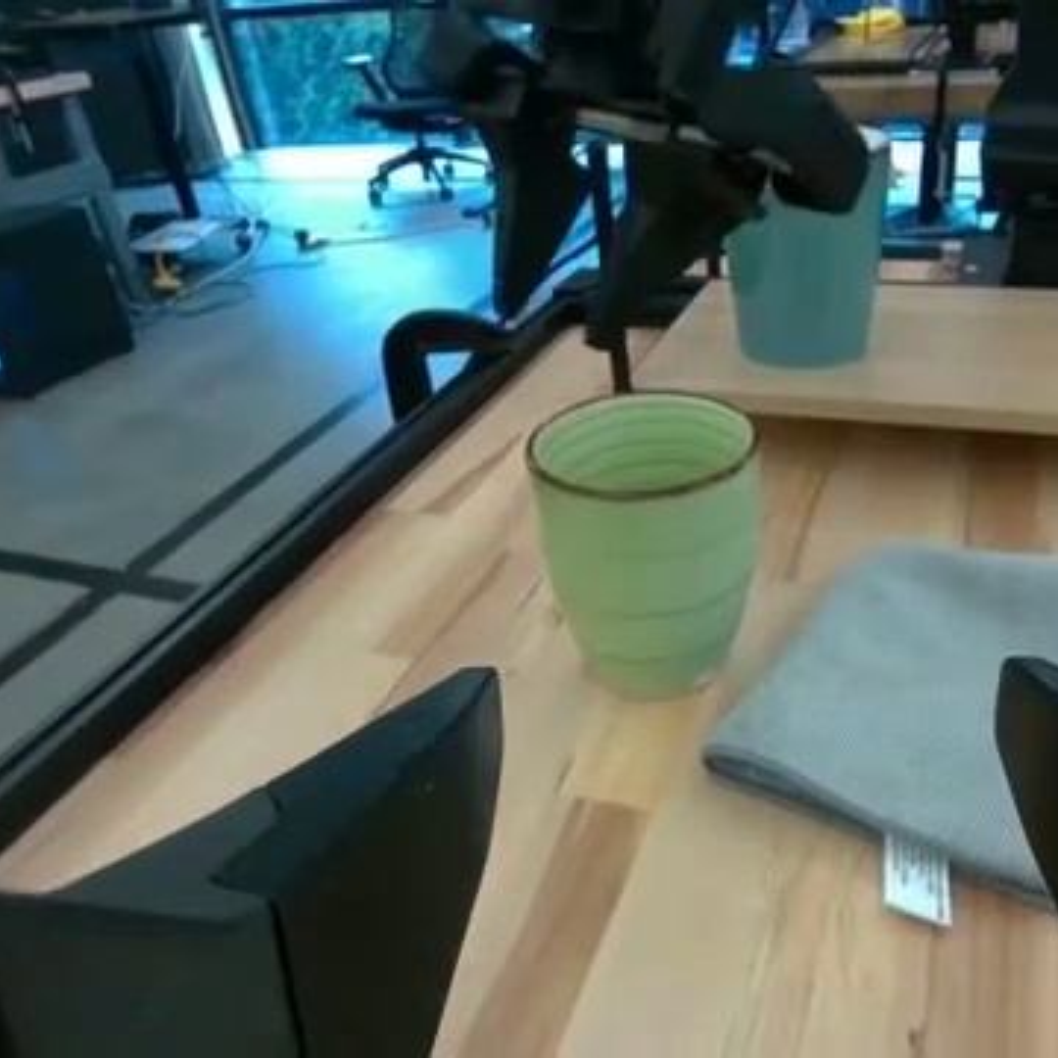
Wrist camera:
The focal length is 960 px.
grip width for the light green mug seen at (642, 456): 0.08 metres
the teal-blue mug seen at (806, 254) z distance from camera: 0.51 metres
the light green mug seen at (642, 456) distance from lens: 0.39 metres
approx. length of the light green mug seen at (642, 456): 0.12 metres
